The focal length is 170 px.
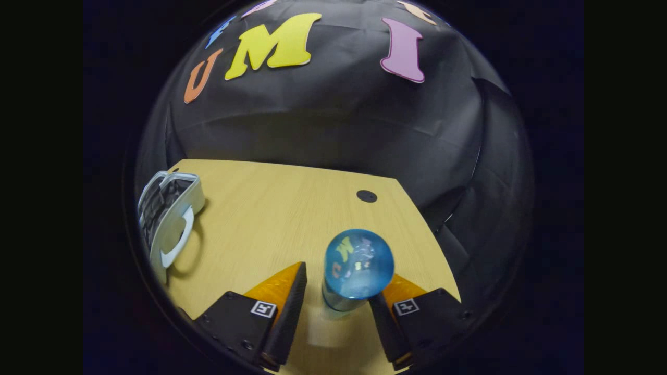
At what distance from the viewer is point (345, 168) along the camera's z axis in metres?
0.557

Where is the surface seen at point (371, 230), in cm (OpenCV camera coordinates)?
(7.3, 9.6, 32.3)

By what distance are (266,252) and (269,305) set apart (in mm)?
197

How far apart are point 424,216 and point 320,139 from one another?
0.589m

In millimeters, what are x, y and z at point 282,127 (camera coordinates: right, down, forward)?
(-175, -229, 475)

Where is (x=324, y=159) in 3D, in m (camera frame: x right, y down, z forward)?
(-0.038, -0.115, 0.542)

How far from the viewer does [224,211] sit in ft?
1.011

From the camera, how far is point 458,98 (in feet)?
1.292

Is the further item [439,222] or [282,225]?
[439,222]

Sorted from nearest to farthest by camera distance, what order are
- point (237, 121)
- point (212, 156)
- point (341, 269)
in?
point (341, 269) → point (237, 121) → point (212, 156)

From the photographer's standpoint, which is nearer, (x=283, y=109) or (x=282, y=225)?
(x=282, y=225)

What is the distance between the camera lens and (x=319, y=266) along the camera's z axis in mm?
234

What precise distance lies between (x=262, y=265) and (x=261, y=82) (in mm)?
574

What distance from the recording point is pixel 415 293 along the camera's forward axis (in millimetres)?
80

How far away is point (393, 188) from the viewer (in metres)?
0.496

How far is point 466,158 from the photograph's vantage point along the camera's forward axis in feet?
1.695

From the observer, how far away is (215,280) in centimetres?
16.4

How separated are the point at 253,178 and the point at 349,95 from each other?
402 mm

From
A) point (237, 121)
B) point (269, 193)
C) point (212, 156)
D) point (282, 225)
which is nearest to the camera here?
point (282, 225)

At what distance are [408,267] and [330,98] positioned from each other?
0.522m

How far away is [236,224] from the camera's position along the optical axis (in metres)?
0.283

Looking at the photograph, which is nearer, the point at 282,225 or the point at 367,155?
the point at 282,225

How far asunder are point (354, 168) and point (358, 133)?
0.139m
